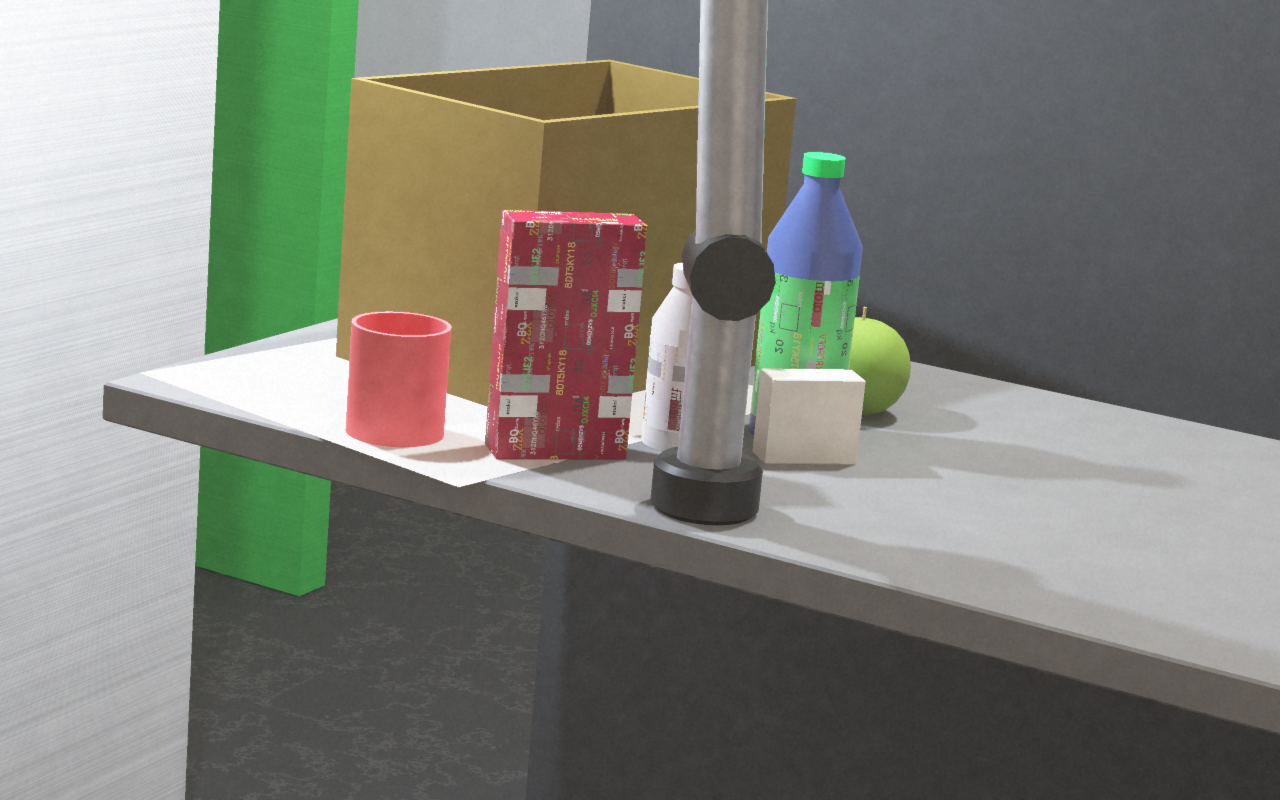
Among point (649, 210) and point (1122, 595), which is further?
point (649, 210)

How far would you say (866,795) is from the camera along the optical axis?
2.415 metres

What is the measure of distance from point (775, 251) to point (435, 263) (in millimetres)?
260

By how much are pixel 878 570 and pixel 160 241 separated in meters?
1.063

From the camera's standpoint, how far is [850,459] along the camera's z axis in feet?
6.004

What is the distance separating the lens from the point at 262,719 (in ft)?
9.945

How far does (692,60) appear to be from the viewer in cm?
235.7

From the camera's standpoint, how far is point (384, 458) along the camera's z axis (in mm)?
1746

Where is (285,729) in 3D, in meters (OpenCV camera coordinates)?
(-0.420, 0.390, 3.009)

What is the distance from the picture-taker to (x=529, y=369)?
5.756 feet

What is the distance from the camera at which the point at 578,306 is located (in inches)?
68.94

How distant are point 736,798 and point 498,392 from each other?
85.1 cm

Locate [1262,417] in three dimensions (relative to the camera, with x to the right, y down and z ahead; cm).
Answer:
(52.8, 1.5, 215.6)

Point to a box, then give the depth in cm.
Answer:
(808, 416), 181.2 cm

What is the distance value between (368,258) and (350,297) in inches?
1.52

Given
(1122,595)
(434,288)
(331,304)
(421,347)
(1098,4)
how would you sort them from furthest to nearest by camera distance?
(331,304) → (1098,4) → (434,288) → (421,347) → (1122,595)

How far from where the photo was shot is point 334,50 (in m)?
3.248

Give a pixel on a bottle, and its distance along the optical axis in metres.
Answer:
(811, 279), 1.831 metres

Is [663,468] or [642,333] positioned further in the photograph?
[642,333]
